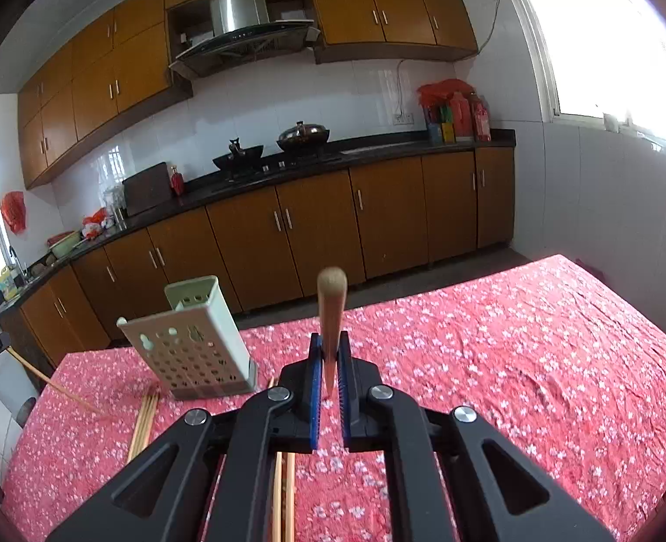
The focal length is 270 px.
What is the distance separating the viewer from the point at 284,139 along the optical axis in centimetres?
140.0

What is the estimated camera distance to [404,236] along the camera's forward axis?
1525 mm

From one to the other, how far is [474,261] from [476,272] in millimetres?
151

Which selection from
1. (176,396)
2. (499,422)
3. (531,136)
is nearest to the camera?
(499,422)

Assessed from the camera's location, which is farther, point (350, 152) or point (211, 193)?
point (350, 152)

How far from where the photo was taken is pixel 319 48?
1259mm

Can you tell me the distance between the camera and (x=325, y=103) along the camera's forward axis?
1619 mm

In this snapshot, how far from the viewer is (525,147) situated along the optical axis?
126.5 centimetres

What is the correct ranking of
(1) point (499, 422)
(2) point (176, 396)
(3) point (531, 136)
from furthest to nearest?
(3) point (531, 136) → (2) point (176, 396) → (1) point (499, 422)

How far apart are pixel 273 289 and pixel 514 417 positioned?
1429mm

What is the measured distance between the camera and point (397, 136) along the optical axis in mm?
1781

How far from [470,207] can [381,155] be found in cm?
67.4

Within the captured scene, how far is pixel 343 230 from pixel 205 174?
1.089m

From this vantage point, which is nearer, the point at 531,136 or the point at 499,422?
the point at 499,422

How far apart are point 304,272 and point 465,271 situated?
100.2cm

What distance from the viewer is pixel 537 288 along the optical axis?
1.246 ft

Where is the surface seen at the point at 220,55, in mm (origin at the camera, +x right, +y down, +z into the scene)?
(-662, -1288, 1114)

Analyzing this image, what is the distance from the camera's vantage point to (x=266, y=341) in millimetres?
395

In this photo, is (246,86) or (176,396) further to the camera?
(246,86)

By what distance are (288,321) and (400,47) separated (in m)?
1.879

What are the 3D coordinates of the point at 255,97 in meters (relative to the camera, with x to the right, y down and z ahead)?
(-0.528, -1.192, 1.515)

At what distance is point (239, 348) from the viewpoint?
30.3cm

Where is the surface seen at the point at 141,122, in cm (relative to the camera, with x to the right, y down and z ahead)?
(-142.5, -111.6, 139.5)
